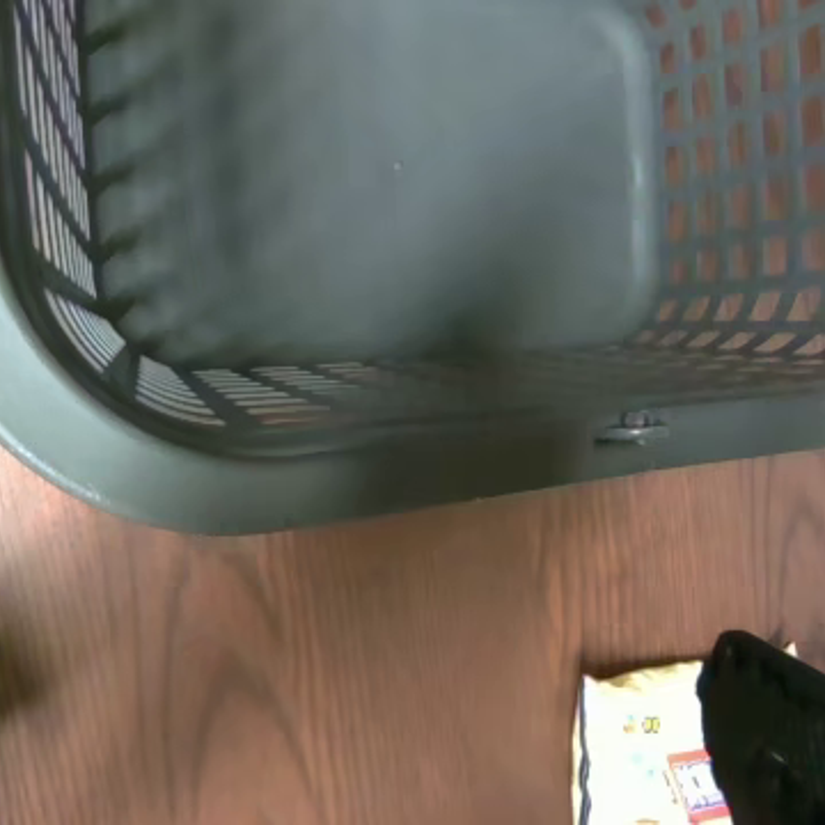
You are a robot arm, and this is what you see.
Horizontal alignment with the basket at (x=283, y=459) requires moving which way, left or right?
Easy: left.
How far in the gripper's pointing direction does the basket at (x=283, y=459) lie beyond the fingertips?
0.081 m forward.
